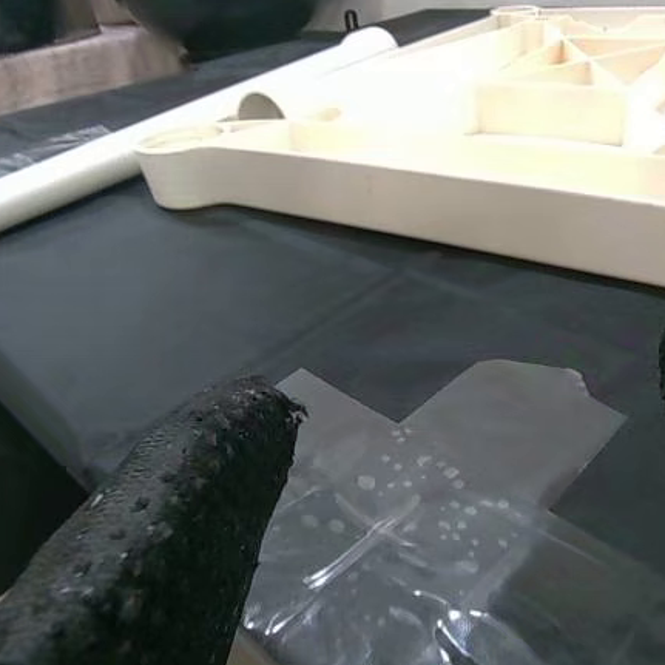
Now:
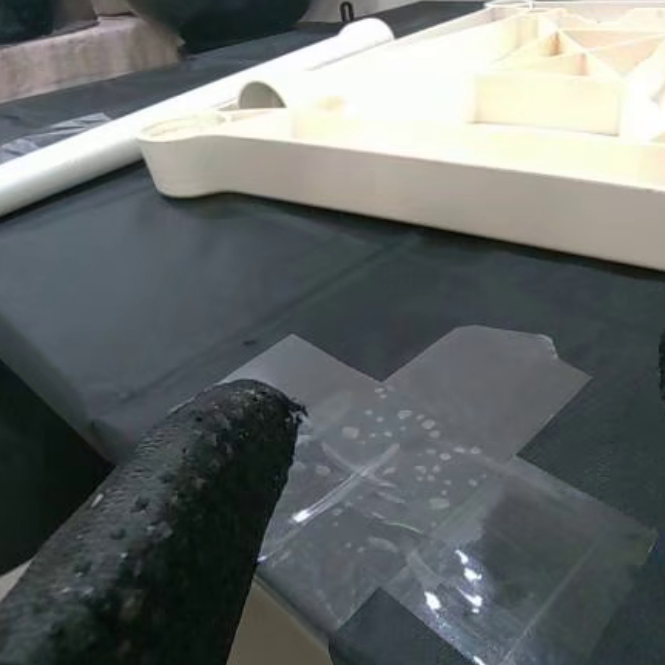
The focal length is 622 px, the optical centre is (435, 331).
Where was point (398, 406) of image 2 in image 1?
[418, 451]
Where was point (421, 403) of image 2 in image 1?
[443, 448]
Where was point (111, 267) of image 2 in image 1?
[109, 291]
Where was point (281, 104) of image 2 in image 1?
[280, 115]
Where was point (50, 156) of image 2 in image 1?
[46, 171]
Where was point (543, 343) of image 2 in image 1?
[572, 378]
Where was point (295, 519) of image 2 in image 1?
[308, 583]
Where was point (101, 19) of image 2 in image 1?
[102, 28]
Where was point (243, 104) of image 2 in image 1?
[242, 115]
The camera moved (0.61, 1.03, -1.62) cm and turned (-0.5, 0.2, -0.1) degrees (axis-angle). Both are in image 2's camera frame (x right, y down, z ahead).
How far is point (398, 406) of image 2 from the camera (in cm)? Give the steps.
Match in image 1: (418, 451)
Lens distortion: small
With the camera's turn undone = (418, 451) rotated by (0.5, -0.2, 0.1) degrees = (416, 445)
Parallax in y = 445 - 406 = 39 px
Pixels from centre = 445 - 331 = 114 px
Depth = (focal length * move down - pixels from centre * move ahead) / parallax = (622 * 1.03 - 114 * (-1.62)) / 39 = (640.66 - (-184.68)) / 39 = 825.34 / 39 = 21.2 cm
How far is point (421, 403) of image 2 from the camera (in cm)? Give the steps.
Match in image 1: (443, 448)
Lens distortion: small
With the camera's turn undone = (443, 448) rotated by (0.5, -0.2, 0.1) degrees = (441, 442)
Parallax in y = 442 - 403 = 39 px
Pixels from centre = 442 - 331 = 111 px
Depth = (focal length * move down - pixels from centre * move ahead) / parallax = (622 * 1.03 - 111 * (-1.62)) / 39 = (640.66 - (-179.82)) / 39 = 820.48 / 39 = 21.0 cm
